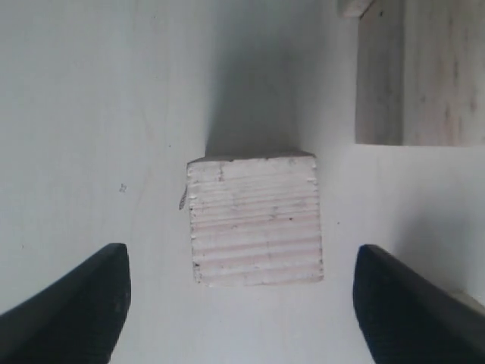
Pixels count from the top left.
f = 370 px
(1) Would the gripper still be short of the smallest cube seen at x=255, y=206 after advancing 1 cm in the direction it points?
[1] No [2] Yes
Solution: [2] Yes
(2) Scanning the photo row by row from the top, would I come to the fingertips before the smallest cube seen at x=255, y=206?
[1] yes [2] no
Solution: [2] no
